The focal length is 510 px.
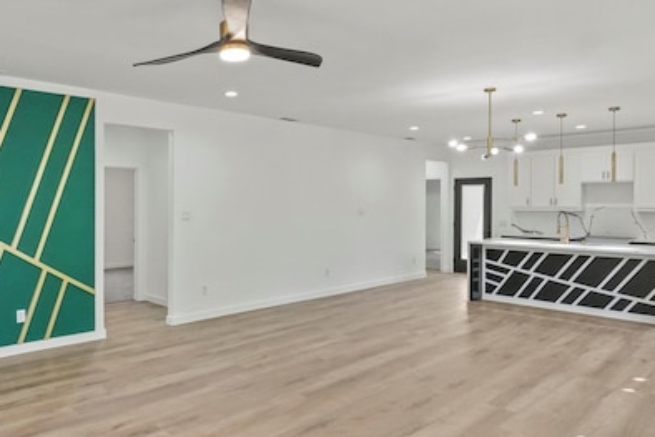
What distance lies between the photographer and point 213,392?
3878mm

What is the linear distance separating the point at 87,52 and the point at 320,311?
4.36 metres

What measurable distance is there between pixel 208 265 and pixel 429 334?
279 cm

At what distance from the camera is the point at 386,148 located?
362 inches

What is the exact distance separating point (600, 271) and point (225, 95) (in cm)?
518

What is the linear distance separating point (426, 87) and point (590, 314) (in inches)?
151

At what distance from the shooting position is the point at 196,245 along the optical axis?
6274 millimetres

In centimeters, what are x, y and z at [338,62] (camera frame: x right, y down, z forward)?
(7, -133, 432)

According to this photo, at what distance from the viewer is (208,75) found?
469 centimetres

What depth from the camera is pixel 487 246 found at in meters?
7.82

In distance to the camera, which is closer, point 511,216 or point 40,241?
point 40,241

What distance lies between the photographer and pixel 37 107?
15.6ft

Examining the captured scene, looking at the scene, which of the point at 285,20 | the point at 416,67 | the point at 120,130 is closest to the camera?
the point at 285,20

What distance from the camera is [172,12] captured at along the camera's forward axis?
3087mm

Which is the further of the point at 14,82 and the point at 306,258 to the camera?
the point at 306,258

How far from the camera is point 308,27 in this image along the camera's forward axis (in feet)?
11.2

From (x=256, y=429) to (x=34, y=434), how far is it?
1.41 meters

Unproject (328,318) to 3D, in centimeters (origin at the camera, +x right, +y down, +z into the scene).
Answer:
(-2, 125, 649)

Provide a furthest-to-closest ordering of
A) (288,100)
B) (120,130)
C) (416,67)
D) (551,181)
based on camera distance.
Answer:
(551,181) > (120,130) > (288,100) > (416,67)

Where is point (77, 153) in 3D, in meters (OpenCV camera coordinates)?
(-2.63, -0.68, 5.06)

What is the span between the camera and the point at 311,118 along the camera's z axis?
7.17 meters

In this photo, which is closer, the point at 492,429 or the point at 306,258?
the point at 492,429

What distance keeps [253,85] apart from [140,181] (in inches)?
123
